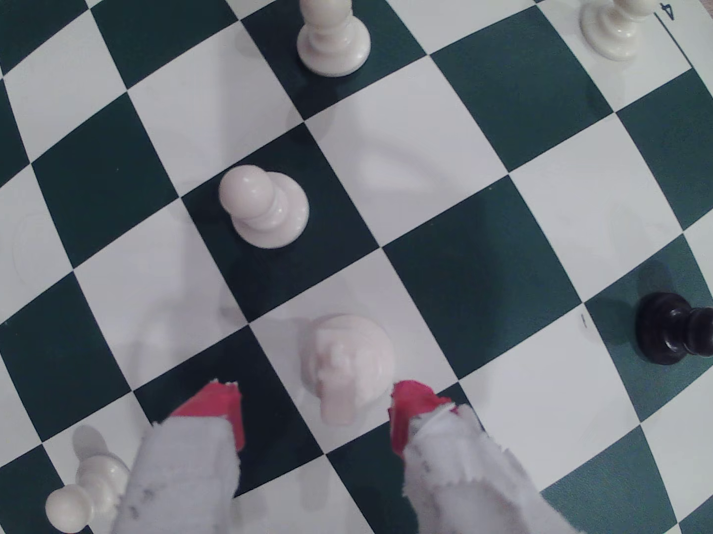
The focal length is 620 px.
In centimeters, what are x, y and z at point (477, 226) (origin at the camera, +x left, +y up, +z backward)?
(-2.8, 1.0, -14.0)

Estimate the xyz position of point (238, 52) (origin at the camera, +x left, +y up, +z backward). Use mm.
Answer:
(30, 56, -147)

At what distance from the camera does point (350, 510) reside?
0.137 metres

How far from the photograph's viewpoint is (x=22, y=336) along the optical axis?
0.145 metres

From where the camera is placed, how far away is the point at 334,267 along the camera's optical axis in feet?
0.464

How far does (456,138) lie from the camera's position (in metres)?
0.142

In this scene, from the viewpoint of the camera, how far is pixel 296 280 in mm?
142

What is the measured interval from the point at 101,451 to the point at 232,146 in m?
0.086

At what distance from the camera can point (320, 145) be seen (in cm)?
14.4

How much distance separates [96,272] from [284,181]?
5.5cm

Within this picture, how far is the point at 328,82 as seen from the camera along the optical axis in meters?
0.145

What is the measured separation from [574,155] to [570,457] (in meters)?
0.074

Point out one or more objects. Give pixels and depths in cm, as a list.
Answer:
- knight (344, 359): 13.1 cm

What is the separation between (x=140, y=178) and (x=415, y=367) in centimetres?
8.2

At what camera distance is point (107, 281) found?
144mm
